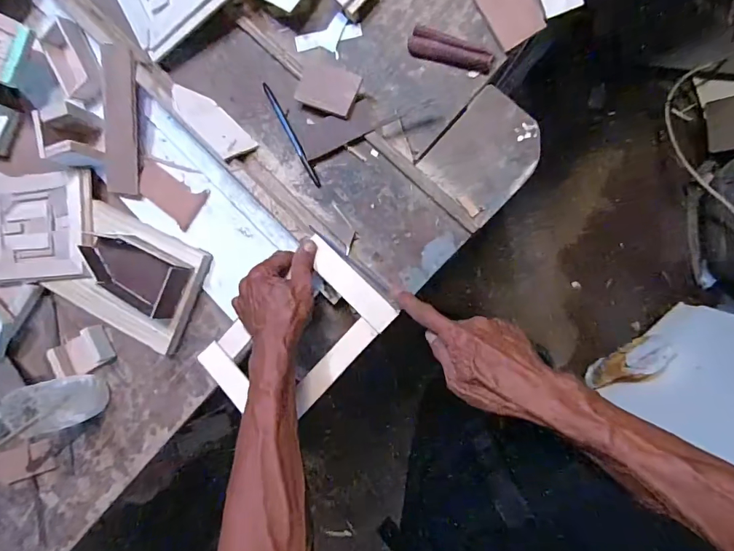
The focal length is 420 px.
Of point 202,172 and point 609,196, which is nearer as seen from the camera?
point 202,172

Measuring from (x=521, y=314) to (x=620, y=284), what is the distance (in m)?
0.262

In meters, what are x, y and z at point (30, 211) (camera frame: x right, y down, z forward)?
(-0.467, -0.089, 0.587)

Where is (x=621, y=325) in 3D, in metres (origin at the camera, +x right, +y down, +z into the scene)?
(0.674, 0.132, 1.111)

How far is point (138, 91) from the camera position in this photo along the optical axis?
549mm

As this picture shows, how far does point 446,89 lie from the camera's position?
496 mm

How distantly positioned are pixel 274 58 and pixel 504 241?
87.2 cm

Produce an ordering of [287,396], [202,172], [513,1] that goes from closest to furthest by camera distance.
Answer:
[287,396] < [513,1] < [202,172]

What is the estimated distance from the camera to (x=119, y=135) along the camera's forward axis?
0.571 metres

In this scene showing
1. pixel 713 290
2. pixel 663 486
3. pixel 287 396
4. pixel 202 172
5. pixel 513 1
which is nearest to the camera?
pixel 663 486

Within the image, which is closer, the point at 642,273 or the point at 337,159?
the point at 337,159

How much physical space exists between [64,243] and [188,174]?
0.198 meters

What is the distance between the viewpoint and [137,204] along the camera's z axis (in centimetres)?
58.3

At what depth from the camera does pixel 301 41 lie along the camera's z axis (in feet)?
1.751

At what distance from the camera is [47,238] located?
0.585 m

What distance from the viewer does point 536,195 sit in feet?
3.833

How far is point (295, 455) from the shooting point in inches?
14.66

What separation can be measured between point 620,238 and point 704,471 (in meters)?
0.956

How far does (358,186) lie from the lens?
1.671 ft

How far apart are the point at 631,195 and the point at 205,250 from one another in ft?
3.481

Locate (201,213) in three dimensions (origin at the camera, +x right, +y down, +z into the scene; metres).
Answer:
(-0.219, -0.082, 0.559)

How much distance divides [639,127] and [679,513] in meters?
1.044

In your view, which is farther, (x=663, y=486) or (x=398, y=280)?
(x=398, y=280)
